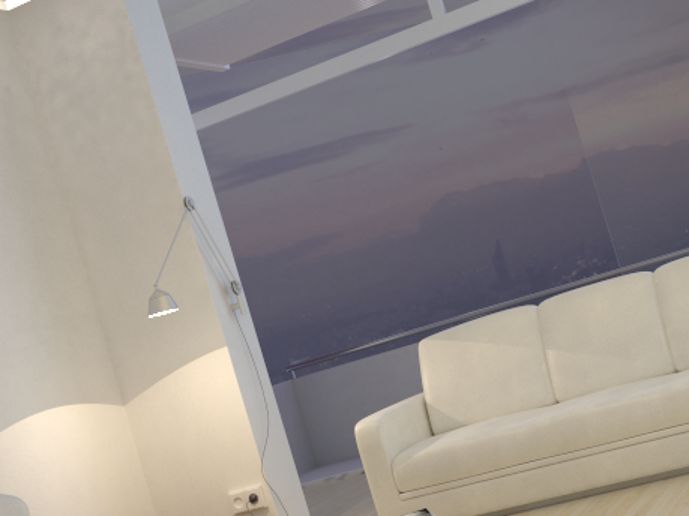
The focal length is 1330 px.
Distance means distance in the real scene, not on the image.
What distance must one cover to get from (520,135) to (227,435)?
8.30 meters

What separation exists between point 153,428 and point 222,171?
22.1ft

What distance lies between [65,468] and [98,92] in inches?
78.6

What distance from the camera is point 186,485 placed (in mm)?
7043

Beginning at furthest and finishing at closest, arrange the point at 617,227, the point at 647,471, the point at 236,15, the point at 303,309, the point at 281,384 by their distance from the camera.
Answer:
the point at 303,309, the point at 281,384, the point at 236,15, the point at 617,227, the point at 647,471

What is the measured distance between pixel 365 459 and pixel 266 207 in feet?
25.7

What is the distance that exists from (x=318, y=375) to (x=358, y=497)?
2730mm

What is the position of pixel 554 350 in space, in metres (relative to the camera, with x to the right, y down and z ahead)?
(0.99, 0.44, 6.24)

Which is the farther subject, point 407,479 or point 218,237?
point 218,237

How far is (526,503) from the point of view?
5720mm

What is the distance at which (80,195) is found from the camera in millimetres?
7198

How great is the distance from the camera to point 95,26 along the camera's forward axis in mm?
7097

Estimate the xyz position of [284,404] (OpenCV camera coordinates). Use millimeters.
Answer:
(-481, 1175, 10644)

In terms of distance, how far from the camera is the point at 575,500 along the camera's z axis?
222 inches

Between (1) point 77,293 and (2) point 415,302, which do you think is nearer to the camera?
(1) point 77,293

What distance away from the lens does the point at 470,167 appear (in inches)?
563

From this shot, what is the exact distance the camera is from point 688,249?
334 inches

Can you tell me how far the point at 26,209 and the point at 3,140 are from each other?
373mm

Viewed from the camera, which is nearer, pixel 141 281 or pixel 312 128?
pixel 141 281

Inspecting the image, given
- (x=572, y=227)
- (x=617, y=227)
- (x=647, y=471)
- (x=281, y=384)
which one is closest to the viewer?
(x=647, y=471)

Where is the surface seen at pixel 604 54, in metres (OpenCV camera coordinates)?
(1.68, -1.31, 8.64)

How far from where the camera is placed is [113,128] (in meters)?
7.09

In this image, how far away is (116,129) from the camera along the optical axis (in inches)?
279
